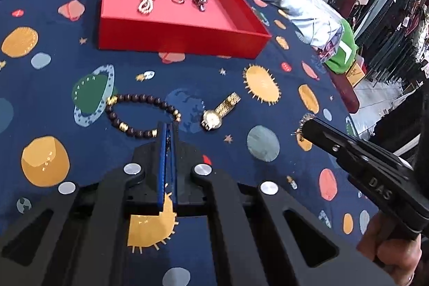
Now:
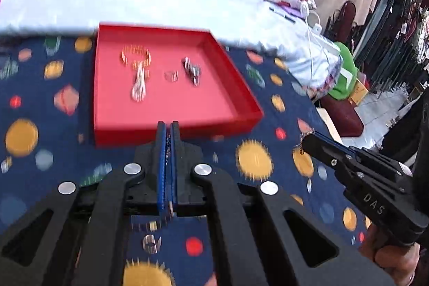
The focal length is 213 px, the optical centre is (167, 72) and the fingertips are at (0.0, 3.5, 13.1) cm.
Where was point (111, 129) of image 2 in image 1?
[117, 18]
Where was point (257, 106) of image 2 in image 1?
[262, 28]
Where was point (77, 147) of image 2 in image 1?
[78, 48]
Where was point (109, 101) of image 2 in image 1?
[115, 8]
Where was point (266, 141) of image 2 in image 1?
[272, 70]
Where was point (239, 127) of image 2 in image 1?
[245, 48]
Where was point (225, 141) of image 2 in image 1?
[232, 60]
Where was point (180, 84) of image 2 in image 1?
[186, 6]
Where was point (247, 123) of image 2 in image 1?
[253, 44]
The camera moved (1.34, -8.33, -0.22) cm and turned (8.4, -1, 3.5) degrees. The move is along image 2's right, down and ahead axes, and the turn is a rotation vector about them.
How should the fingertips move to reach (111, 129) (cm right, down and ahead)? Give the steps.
Match in image 1: (117, 18)
Lens distortion: small
Corrected for the turn = (117, 18) rotated by (-8.4, 1, -3.5) degrees = (120, 53)
Shift in y = 53 - 129 = -76 px
Pixels from centre = 53 - 72 = -19 px
Depth = (focal length * move down - pixels from centre * move ahead) / shift = (213 * (-8.33) - (-19) * (-0.22)) / (-76) = (-1774.29 - 4.18) / (-76) = -1778.47 / (-76) = 23.4 cm
Right of the camera ~ -6.6 cm
Down from the camera ~ 6.5 cm
From the fingertips = (right, down, depth) - fingertips = (-6.6, 6.5, 23.4) - (0.0, 3.5, 13.1) = (-6.6, 3.0, 10.3) cm
Is that point where the fingertips would close? no
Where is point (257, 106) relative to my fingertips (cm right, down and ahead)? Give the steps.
Match in image 1: (262, 28)
Lens distortion: too large to triangulate
Depth by eye ~ 30.7 cm
Right of the camera ~ 13.8 cm
Down from the camera ~ 5.4 cm
From the fingertips = (right, down, depth) - fingertips = (13.8, 5.4, 30.7) - (0.0, 3.5, 13.1) = (13.8, 1.9, 17.6) cm
Is that point where the fingertips would close? no
